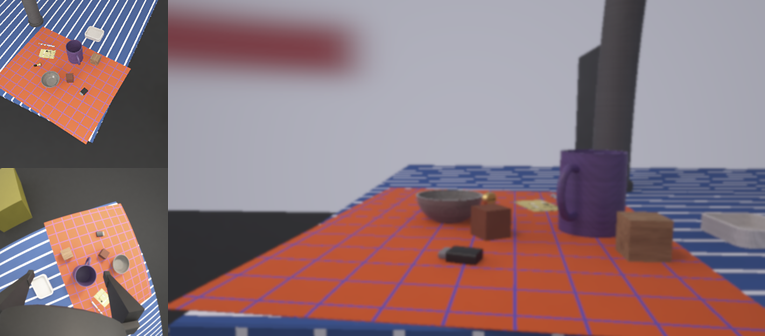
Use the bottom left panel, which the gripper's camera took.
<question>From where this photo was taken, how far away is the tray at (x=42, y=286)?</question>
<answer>roughly 45.2 cm</answer>
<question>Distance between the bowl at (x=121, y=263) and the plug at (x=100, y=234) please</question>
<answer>roughly 18.1 cm</answer>
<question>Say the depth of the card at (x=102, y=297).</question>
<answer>roughly 49.7 cm</answer>
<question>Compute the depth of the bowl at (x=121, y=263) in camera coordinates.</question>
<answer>roughly 53.0 cm</answer>
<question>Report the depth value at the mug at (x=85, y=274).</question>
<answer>roughly 49.2 cm</answer>
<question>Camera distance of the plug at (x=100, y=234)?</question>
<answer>roughly 52.1 cm</answer>
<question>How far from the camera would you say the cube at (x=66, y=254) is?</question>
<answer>roughly 45.1 cm</answer>
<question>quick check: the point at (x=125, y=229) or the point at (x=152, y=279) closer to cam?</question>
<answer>the point at (x=125, y=229)</answer>
